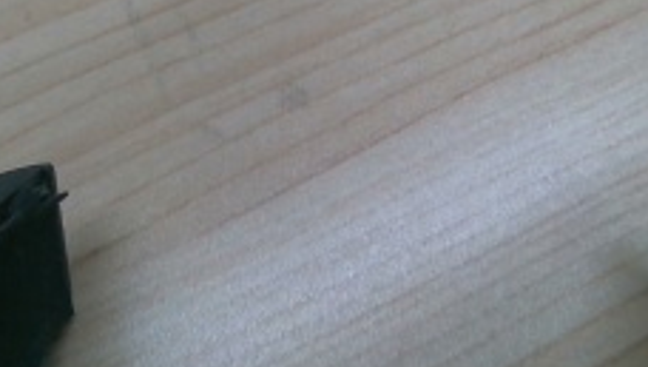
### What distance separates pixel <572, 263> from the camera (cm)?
About 10.1 cm

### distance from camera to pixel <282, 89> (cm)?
About 11.3 cm

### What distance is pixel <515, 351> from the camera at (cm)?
About 9.6 cm

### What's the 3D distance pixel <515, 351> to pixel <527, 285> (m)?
About 0.010 m

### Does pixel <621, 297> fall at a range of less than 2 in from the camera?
No

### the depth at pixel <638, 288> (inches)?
About 3.9 in

